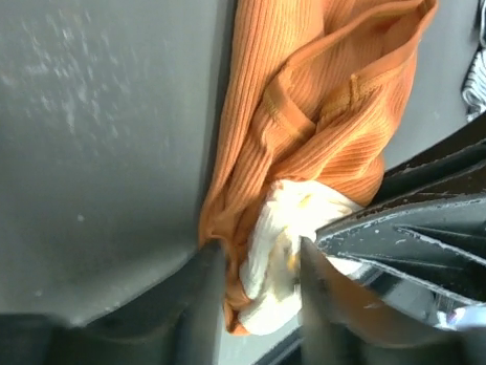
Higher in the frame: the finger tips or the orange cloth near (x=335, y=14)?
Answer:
the orange cloth near (x=335, y=14)
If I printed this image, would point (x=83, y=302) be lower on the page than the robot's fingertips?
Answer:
yes
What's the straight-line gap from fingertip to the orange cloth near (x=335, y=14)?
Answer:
about 9.2 cm
